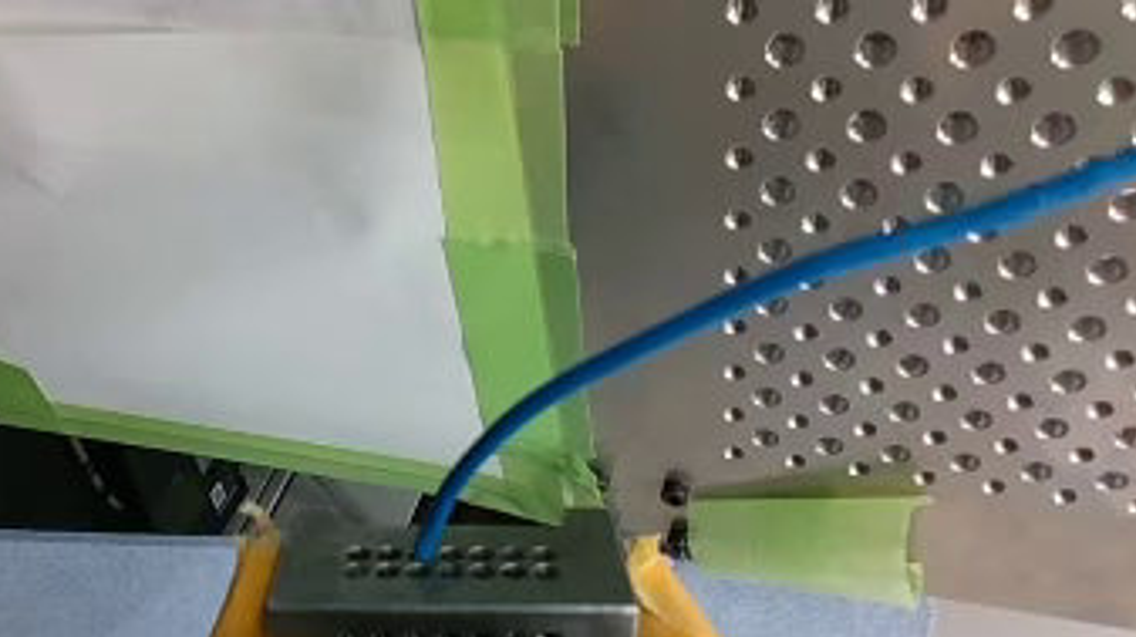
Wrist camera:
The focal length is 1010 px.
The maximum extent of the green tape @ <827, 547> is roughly 7.5 centimetres.
